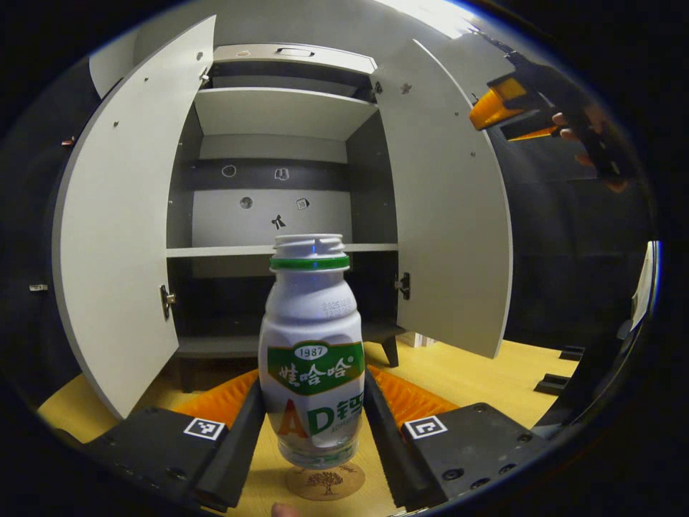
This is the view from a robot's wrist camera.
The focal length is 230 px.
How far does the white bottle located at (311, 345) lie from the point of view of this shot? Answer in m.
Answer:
It's 0.093 meters away.
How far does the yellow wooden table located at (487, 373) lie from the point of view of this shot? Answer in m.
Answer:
It's 0.424 meters away.
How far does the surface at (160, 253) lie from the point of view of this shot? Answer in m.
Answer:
It's 0.296 meters away.
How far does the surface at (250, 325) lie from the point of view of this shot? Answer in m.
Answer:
It's 0.494 meters away.
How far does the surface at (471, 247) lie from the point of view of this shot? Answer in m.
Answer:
It's 0.313 meters away.
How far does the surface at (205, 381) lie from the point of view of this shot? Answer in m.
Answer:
It's 0.391 meters away.
